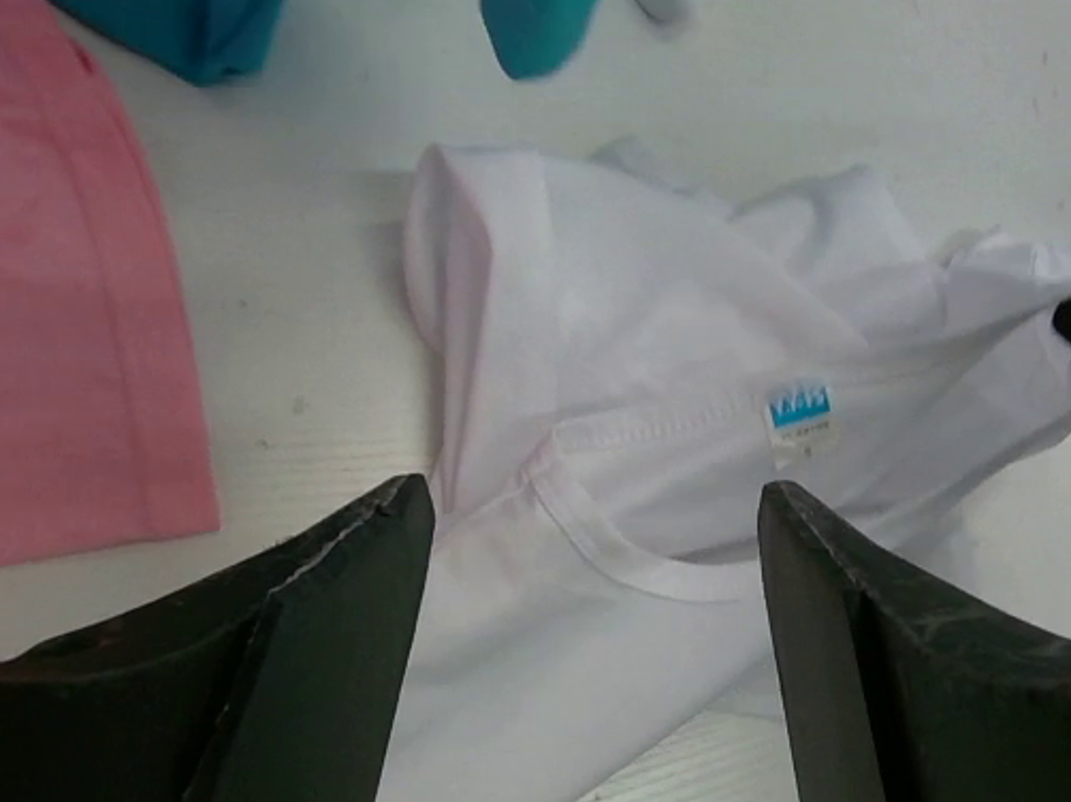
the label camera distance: 11.6 inches
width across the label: 0.9 inches
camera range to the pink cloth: 11.4 inches
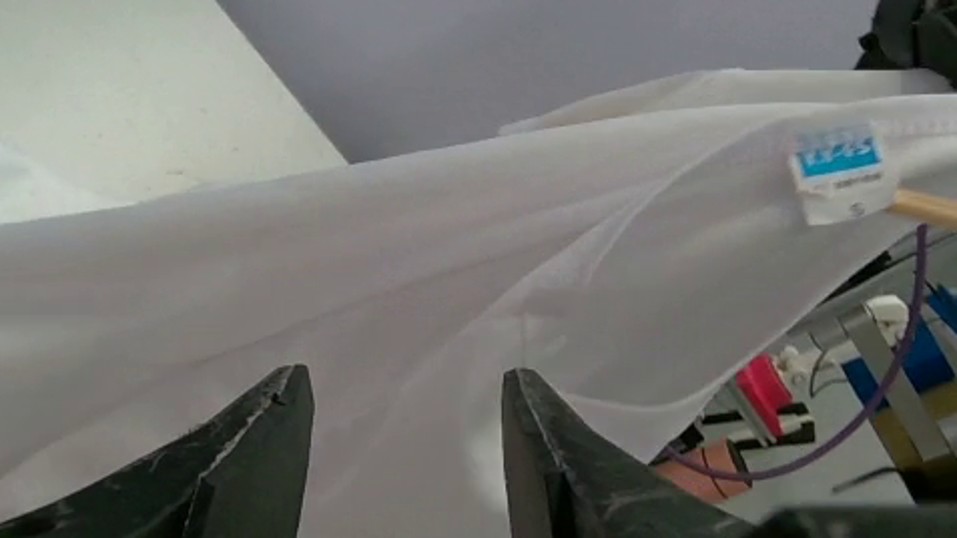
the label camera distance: 8.9 inches
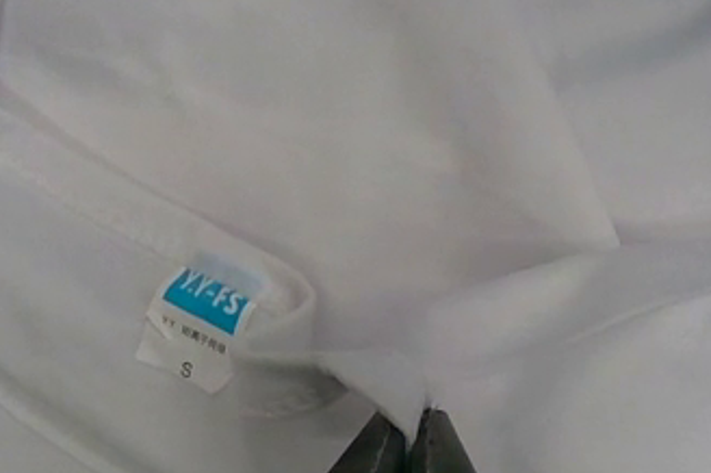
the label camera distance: 7.9 inches
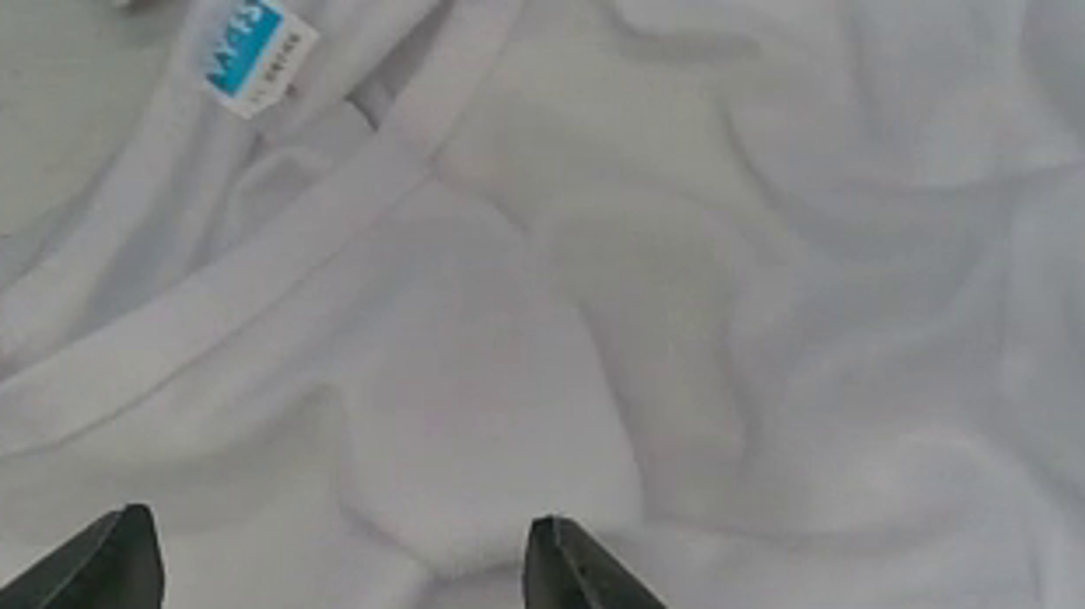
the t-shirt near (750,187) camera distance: 12.0 inches
